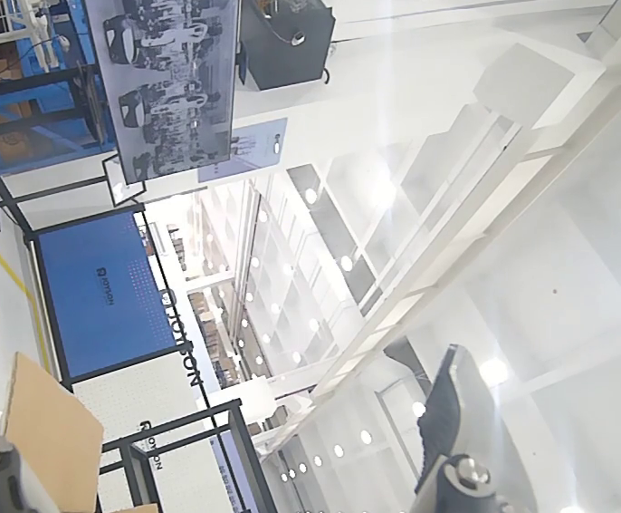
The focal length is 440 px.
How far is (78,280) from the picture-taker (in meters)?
3.462

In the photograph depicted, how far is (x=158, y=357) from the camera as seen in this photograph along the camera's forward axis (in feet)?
10.725

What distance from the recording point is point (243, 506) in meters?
2.826

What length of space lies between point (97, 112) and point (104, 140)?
0.235 metres

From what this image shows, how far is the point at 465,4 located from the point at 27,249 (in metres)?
3.793

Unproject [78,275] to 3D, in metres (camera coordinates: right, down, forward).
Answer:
(-1.976, 0.137, 3.482)

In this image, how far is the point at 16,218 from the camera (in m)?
3.303

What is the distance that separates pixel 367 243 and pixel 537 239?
5.427ft

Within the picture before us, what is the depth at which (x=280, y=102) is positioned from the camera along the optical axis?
3451 mm

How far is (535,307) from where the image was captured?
466.8 centimetres

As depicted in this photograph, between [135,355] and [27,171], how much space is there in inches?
61.76

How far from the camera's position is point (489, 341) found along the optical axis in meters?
5.043

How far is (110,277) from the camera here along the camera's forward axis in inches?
139.35

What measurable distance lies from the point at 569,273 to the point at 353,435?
3.325m

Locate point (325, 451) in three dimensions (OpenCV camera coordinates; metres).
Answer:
(0.253, 2.802, 6.041)

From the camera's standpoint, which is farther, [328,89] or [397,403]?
[397,403]

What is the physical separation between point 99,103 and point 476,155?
346.7cm

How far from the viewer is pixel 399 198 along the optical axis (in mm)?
5002

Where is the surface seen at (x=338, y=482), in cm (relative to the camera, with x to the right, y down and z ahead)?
(43.5, 317.1, 584.6)

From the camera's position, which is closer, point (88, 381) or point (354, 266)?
point (88, 381)

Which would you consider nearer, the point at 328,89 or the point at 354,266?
the point at 328,89
